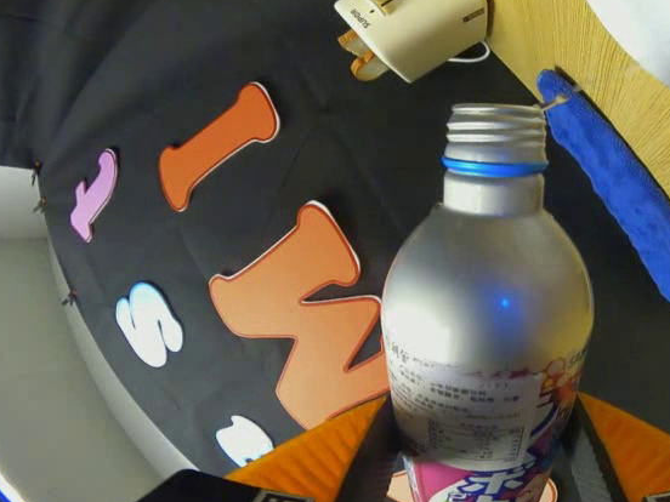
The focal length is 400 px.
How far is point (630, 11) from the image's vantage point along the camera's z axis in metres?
0.073

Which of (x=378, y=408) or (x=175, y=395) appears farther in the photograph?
(x=175, y=395)

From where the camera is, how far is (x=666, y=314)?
353mm

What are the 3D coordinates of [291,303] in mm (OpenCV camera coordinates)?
(-69, 89, 588)

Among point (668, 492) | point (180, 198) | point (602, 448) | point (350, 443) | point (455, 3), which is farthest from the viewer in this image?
point (180, 198)

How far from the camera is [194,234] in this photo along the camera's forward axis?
680 mm

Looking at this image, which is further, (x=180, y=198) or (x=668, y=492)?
(x=180, y=198)

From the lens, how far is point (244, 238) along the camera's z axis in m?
0.629

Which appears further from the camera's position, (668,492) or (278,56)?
(278,56)

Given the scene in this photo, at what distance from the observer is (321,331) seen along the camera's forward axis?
1.862ft

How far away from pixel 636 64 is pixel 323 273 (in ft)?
1.571

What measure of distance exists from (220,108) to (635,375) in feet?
2.686

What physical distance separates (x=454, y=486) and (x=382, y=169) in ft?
1.614

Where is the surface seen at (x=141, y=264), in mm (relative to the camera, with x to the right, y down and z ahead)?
(-429, 35, 768)

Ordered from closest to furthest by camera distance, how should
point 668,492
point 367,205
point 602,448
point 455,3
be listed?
point 668,492
point 602,448
point 455,3
point 367,205

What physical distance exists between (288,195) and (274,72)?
25.2 cm

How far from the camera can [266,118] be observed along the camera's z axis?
23.98 inches

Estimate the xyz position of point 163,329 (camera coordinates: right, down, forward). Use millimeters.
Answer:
(-383, 182, 766)

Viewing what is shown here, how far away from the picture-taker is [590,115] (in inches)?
10.68

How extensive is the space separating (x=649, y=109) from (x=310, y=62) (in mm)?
544

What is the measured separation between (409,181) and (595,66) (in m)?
0.322

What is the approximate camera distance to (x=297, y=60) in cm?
59.2

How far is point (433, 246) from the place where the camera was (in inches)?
3.42
